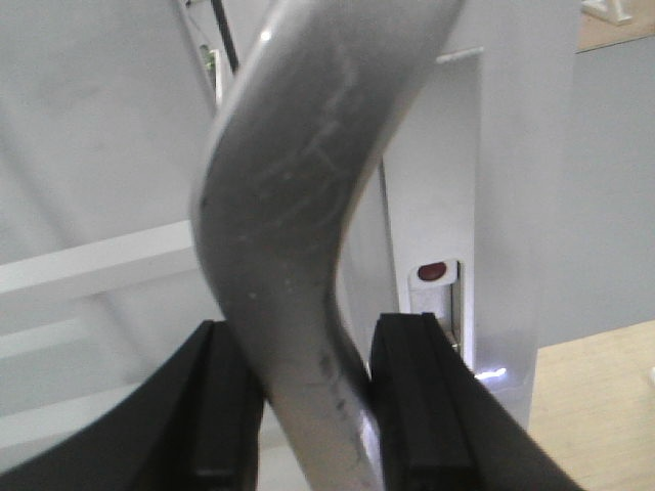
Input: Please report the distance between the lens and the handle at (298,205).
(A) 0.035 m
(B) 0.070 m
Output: (B) 0.070 m
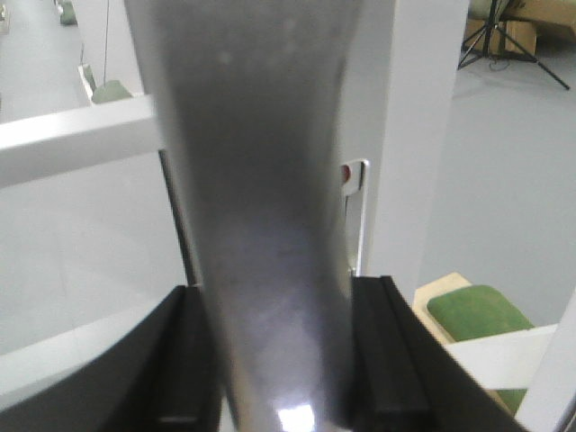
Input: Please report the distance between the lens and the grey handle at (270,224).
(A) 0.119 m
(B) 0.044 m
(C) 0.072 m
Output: (C) 0.072 m
